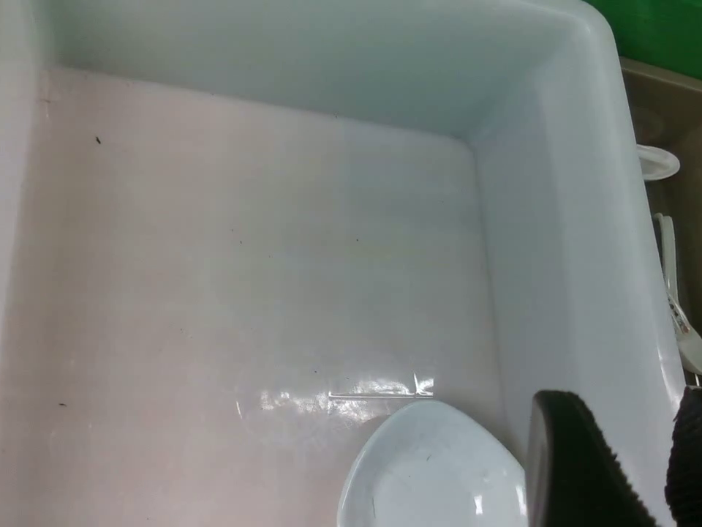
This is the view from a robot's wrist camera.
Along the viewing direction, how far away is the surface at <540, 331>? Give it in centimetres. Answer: 45.3 centimetres
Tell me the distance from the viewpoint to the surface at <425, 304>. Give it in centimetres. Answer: 49.0 centimetres
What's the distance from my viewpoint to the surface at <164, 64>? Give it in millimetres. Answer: 462 millimetres
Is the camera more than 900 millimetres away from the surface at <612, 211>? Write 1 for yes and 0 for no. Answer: 0
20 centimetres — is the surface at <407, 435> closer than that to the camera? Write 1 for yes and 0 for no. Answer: 0
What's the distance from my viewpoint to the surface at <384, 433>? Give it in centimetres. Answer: 43.0 centimetres
